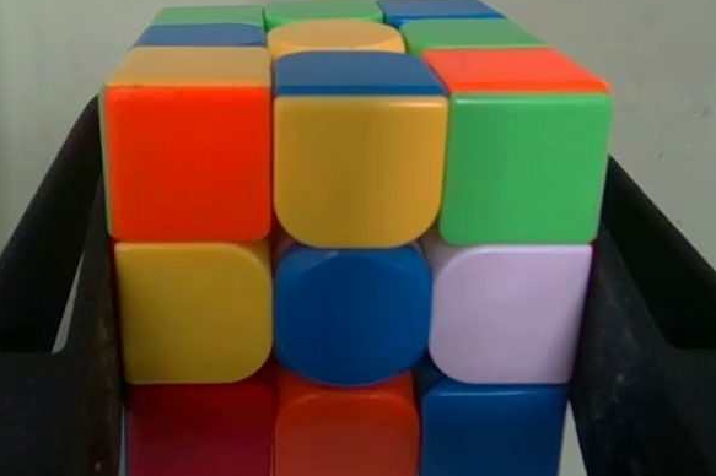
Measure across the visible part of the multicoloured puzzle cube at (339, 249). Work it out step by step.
Real span ~ 6.0 cm
Endpoints: (113, 252), (590, 246)
Span in the image = sqrt((590 - 113)**2 + (252 - 246)**2) = 477 px
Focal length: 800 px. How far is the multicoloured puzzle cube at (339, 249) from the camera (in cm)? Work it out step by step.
Depth = focal length * real span / span in the image = 800 * 6.0 / 477 = 10.1 cm
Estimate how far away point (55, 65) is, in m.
0.19
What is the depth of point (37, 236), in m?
0.10
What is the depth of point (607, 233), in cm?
10.1
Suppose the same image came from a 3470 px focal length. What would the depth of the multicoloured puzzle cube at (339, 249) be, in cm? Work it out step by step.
Depth = focal length * real span / span in the image = 3470 * 6.0 / 477 = 43.6 cm
